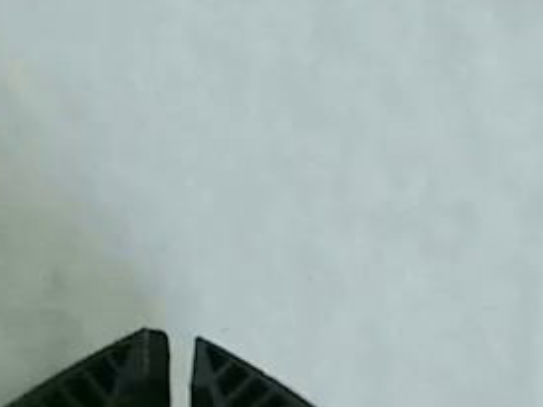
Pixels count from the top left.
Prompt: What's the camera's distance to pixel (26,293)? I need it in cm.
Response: 13.7

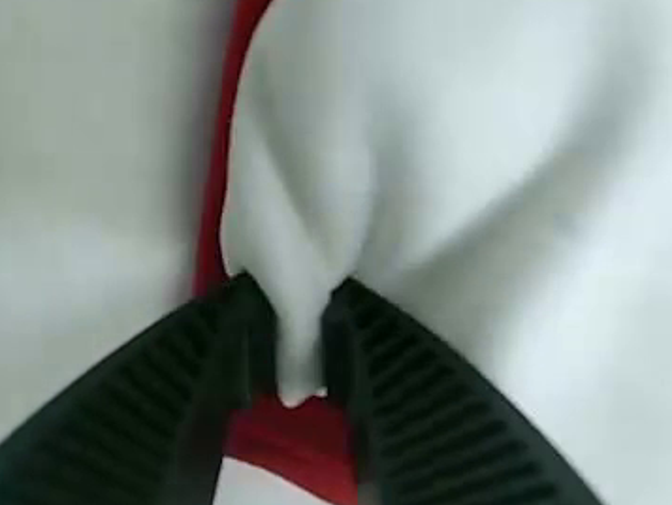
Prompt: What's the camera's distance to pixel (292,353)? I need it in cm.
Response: 13.0

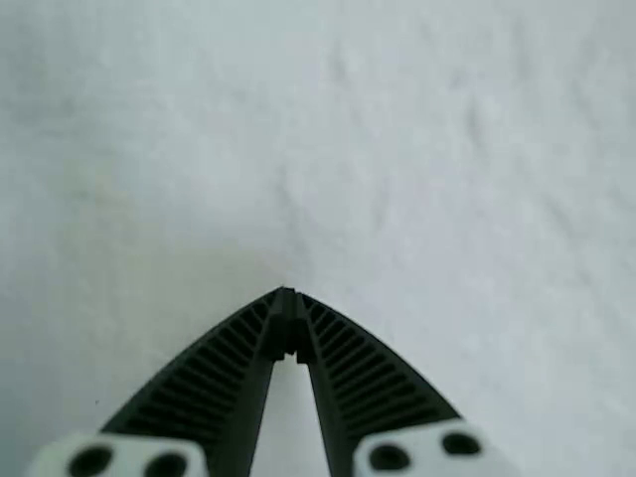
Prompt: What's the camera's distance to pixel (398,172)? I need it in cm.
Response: 13.3

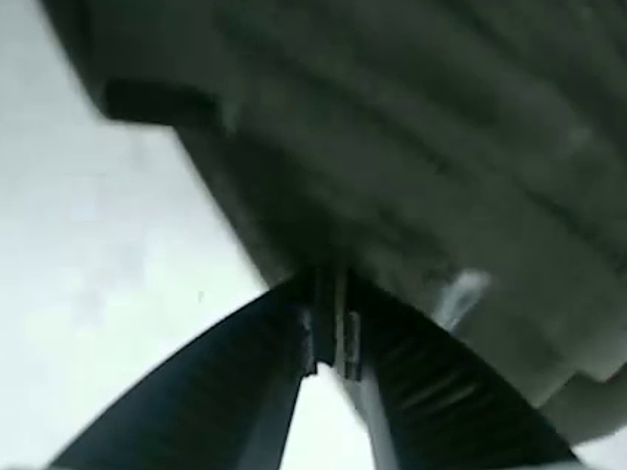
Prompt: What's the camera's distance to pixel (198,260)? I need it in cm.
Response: 15.1

